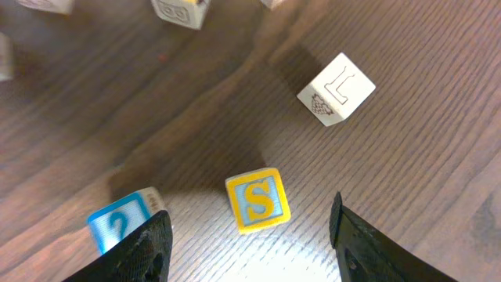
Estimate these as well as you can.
> how far away is the yellow-faced cube from the camera in this shot
A: 41.5 cm
B: 24.0 cm
C: 13.8 cm
C: 13.8 cm
> Estimate the yellow-faced cube's real width, not how big it looks in the image.
A: 1.4 cm
B: 12.9 cm
C: 2.9 cm
D: 6.2 cm
C: 2.9 cm
